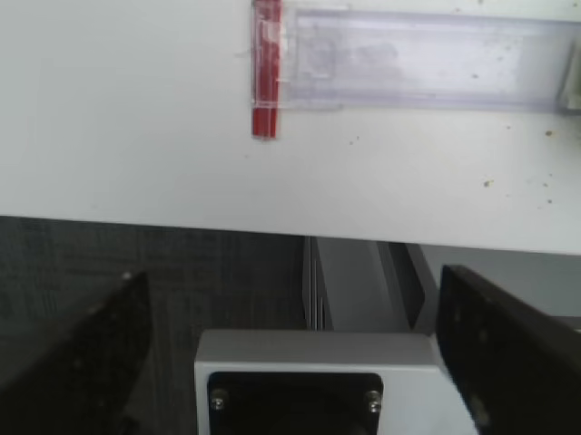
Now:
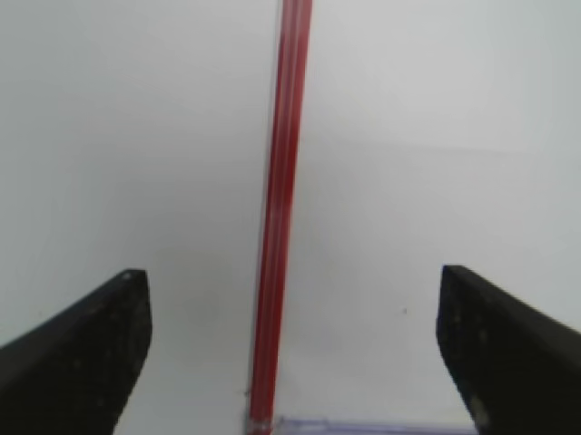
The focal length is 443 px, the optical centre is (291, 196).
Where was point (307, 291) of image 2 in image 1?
out of view
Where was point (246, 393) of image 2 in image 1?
out of view
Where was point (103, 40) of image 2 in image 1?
out of view
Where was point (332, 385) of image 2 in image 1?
out of view
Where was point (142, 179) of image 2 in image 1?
out of view
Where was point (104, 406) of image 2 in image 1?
on the gripper
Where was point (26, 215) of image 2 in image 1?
out of view
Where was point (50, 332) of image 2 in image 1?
on the gripper
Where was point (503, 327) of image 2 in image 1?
on the gripper
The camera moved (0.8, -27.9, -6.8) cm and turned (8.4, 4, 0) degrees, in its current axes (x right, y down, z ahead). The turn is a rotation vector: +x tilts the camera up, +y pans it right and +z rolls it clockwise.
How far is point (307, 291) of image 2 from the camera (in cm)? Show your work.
Same point in image 1: out of view, so can't triangulate
Estimated depth ≈ 18.9 cm
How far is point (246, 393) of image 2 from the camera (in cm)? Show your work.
Same point in image 1: out of view, so can't triangulate
Estimated depth ≈ 20.3 cm
